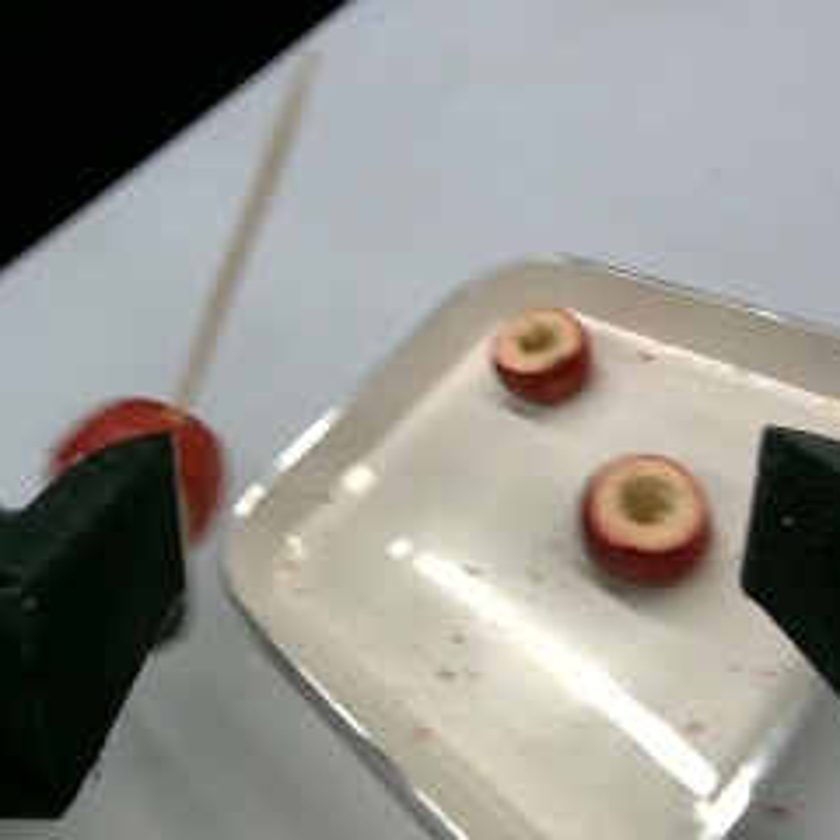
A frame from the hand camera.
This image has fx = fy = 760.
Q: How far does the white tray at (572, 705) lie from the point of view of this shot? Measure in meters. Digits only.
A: 0.172
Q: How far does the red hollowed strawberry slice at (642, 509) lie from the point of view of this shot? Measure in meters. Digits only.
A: 0.180
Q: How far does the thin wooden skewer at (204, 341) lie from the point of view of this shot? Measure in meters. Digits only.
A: 0.336
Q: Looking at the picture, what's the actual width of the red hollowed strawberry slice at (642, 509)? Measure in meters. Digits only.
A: 0.027
